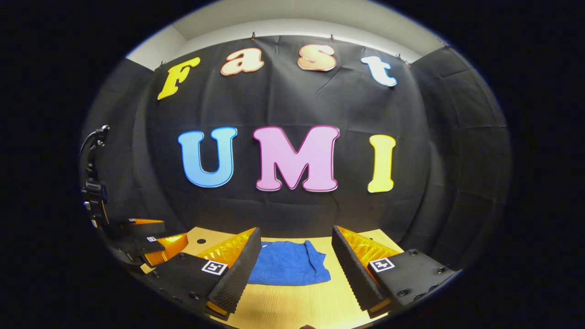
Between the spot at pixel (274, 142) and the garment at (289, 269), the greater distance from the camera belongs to the spot at pixel (274, 142).
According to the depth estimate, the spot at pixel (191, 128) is 56 centimetres from the camera.
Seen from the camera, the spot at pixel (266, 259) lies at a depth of 50 centimetres.
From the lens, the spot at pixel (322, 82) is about 57 centimetres away.
